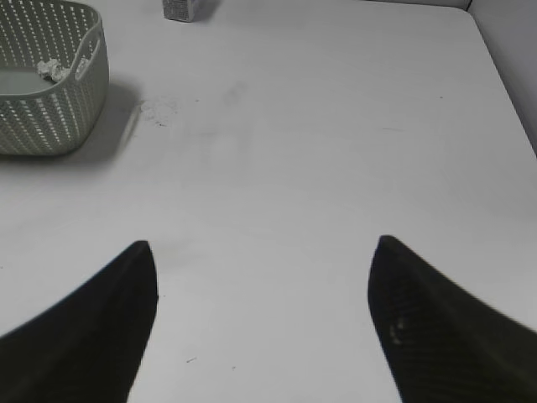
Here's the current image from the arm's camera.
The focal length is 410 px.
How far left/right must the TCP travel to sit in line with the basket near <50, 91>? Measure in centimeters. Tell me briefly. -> Just about 16.5 cm left.
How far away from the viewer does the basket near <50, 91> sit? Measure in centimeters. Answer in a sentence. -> It's roughly 32.7 cm from the lens.
